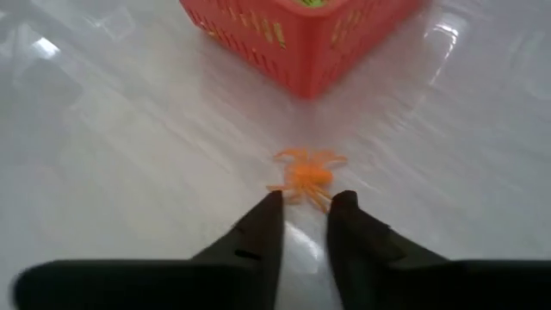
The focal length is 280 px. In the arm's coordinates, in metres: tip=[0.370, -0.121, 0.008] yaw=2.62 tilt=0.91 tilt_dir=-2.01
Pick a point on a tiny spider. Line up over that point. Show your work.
Tiny spider: at (306, 178)
Going straight down, the gripper lands at: (307, 205)
Offset right in the image ≈ 0.000 m
Offset up in the image ≈ 0.012 m
Image right, in the arm's axes = (cos(yaw), sin(yaw)) = (cos(2.62), sin(2.62)) = (-0.867, 0.498)
Image up, in the arm's axes = (-sin(yaw), cos(yaw)) = (-0.498, -0.867)
Move = offset right · image right + offset up · image up = 0.000 · (-0.867, 0.498) + 0.012 · (-0.498, -0.867) = (-0.006, -0.010) m
Target = tip + move = (0.370, -0.121) + (-0.006, -0.010) = (0.364, -0.131) m
Distance to move = √((-0.006)² + (-0.010)²) = 0.012 m
Lined up before moving (within 0.02 m)? 0.012 < 0.02, so yes
